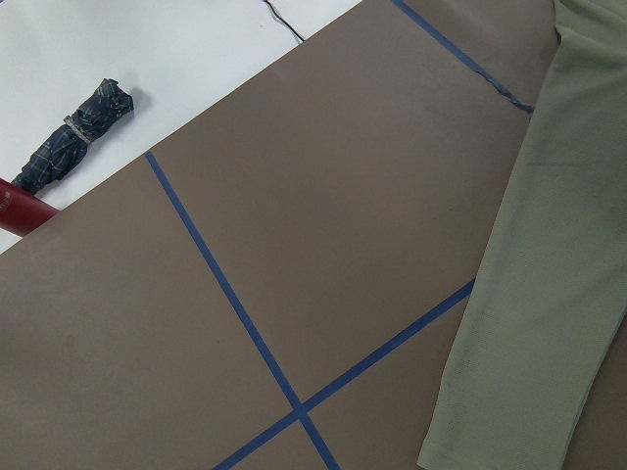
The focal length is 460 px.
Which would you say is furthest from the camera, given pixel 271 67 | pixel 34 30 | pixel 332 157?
pixel 34 30

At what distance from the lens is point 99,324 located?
21.60 inches

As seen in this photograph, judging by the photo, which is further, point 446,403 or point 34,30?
point 34,30

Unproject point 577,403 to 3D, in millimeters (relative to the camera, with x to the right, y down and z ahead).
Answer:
(239, 151, 413)

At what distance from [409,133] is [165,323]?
0.366 metres

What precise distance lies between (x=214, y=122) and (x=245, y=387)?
34.9 centimetres

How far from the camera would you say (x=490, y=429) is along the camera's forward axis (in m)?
0.421

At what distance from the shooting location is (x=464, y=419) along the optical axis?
1.403 ft

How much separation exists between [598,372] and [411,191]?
0.255 meters

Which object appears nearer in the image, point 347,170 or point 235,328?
point 235,328

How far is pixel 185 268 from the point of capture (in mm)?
551

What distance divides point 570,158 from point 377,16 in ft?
1.037

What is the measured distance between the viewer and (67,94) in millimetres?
836

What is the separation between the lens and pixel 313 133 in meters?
0.579

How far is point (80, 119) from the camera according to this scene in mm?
754

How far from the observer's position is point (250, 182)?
57.4 centimetres

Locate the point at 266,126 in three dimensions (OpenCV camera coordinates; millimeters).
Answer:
(-62, -146, 598)

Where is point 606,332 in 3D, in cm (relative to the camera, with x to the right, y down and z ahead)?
(27.6, 8.9, 42.8)

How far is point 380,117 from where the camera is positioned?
566mm

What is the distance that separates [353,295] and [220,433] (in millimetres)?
199

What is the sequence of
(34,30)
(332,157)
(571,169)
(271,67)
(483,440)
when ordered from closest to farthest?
(483,440), (571,169), (332,157), (271,67), (34,30)

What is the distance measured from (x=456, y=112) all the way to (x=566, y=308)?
25.4 centimetres
